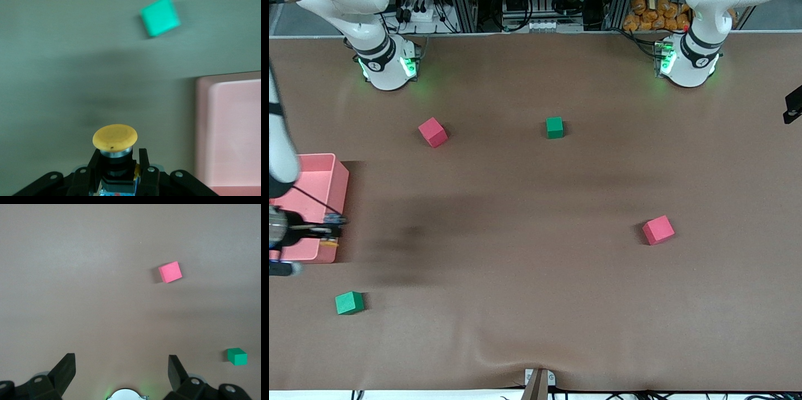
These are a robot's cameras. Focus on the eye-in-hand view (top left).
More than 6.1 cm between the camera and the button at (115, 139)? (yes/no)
yes
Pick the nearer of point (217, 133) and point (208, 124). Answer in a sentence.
Point (208, 124) sits closer.
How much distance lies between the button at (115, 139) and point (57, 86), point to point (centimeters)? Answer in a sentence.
It comes to 29.5 cm.
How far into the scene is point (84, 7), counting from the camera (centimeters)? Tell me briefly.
31.9 cm from the camera.
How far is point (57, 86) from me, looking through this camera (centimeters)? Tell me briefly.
Maybe 37.7 cm.
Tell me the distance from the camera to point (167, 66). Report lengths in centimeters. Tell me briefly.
Estimated at 34.0 cm.
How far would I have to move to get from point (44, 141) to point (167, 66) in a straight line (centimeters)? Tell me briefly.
approx 37.9 cm
